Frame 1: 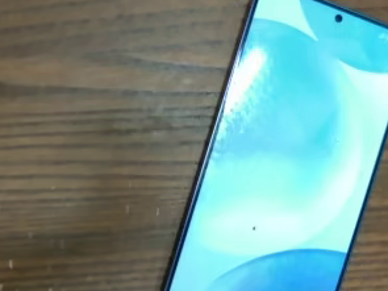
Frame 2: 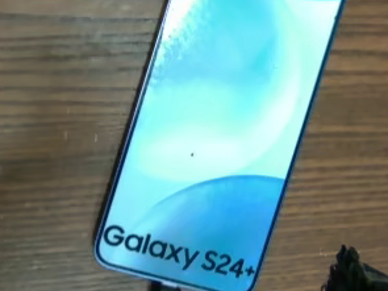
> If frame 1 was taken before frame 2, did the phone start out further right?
yes
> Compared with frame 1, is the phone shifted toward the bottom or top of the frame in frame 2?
top
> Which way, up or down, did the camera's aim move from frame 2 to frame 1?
up
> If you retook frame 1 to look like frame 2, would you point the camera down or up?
down
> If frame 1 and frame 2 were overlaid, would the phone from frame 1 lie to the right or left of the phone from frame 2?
right
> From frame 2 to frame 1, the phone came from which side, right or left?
left
